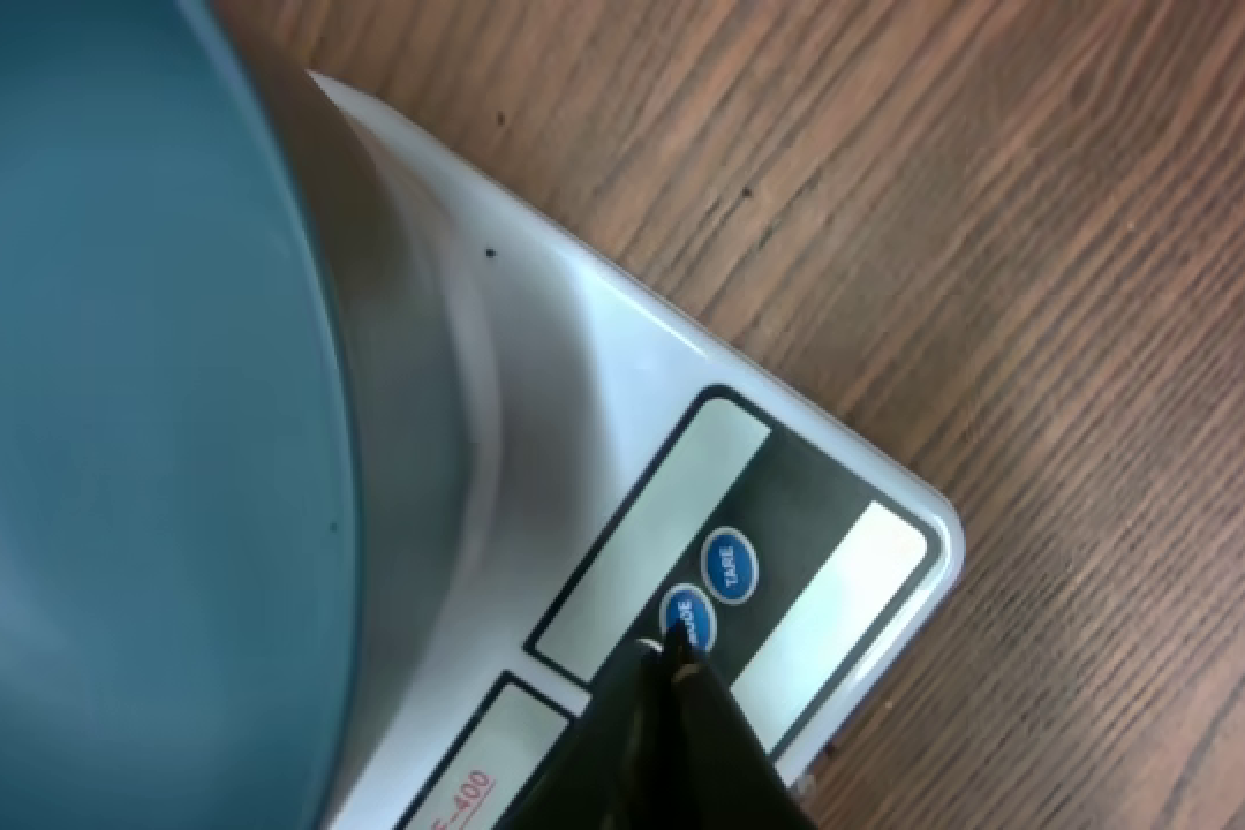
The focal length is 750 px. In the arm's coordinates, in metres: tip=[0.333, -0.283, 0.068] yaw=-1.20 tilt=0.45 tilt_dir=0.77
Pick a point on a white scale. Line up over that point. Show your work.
White scale: at (602, 376)
Where the gripper would land: (717, 576)
Error right in the image ≈ -0.022 m
Error up in the image ≈ 0.040 m
Image right, in the arm's axes = (cos(yaw), sin(yaw)) = (cos(-1.20), sin(-1.20)) = (0.362, -0.932)
Image up, in the arm's axes = (-sin(yaw), cos(yaw)) = (0.932, 0.362)
Move = error right × image right + error up × image up = -0.022 × (0.362, -0.932) + 0.040 × (0.932, 0.362) = (0.029, 0.035) m
Goal = tip + move = (0.333, -0.283) + (0.029, 0.035) = (0.362, -0.248) m
Length of the move = √(0.029² + 0.035²) = 0.045 m
Lined up already (within 0.02 m)? 0.045 ≥ 0.02, so no
